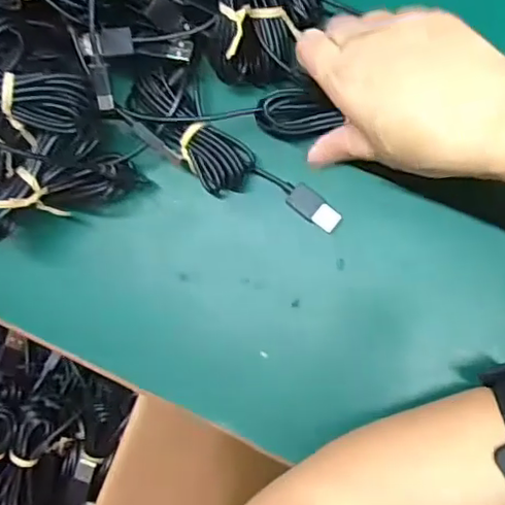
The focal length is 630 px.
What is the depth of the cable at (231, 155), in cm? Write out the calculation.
Edge pixels: (153, 72), (327, 233)
Real size ≈ 13.3 cm
Size in the image = √((327 − 153)² + (233 − 72)²) = 237 px
Depth = focal length × real size / size in the image = 630 × 13.3 / 237 = 35.4 cm
